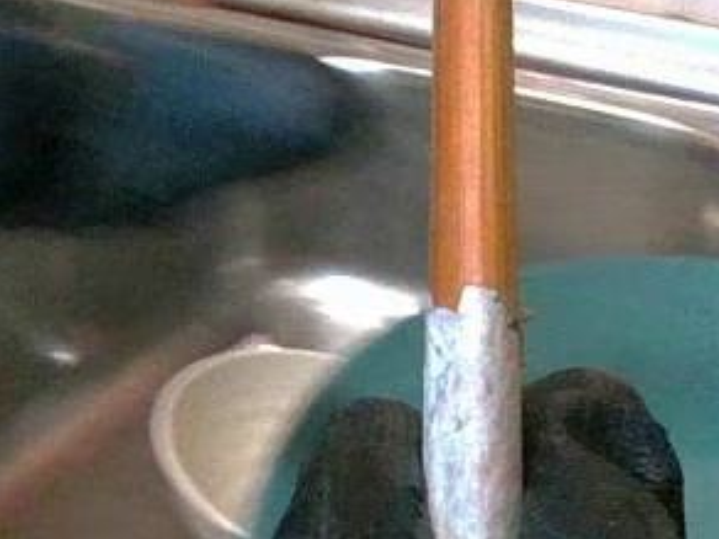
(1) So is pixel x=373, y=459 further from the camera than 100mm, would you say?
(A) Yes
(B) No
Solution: (B)
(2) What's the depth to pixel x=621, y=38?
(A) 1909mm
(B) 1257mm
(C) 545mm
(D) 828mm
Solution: (C)
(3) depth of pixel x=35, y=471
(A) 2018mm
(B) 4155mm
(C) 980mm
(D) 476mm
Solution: (D)
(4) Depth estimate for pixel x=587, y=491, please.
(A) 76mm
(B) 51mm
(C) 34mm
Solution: (A)
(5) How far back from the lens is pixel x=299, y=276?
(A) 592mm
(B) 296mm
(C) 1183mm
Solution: (A)
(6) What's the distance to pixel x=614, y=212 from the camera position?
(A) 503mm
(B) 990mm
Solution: (A)
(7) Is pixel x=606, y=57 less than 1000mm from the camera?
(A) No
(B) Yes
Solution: (B)
